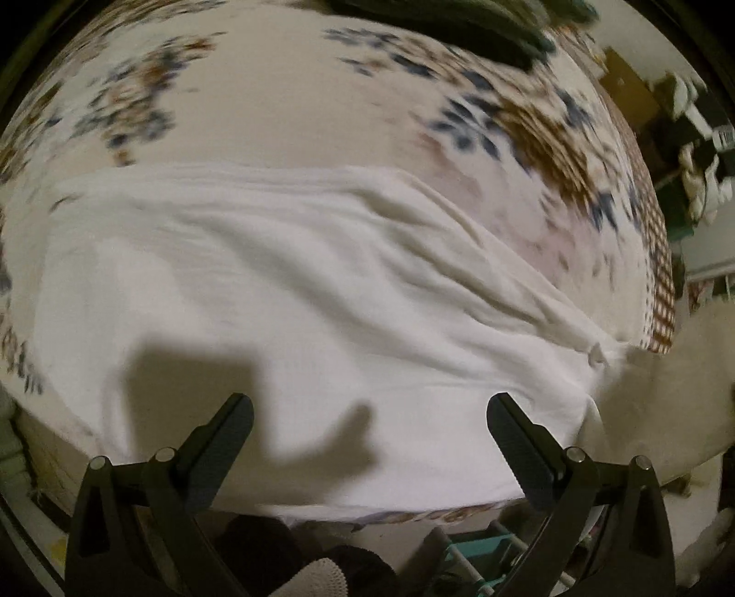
Please tell me the depth of the flowered cover located at (275, 106) as seen from the camera. Tell me briefly.
Answer:
Somewhere near 16.4 cm.
the depth at the spot at (267, 377)? Tell me briefly.
Answer:
Estimated at 15.4 cm.
From where this photo was taken, how far away is the spot at (439, 195)? Tell me briefly.
Answer:
18.3 cm, roughly.
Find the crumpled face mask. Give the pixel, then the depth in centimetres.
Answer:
I can't see the crumpled face mask here.
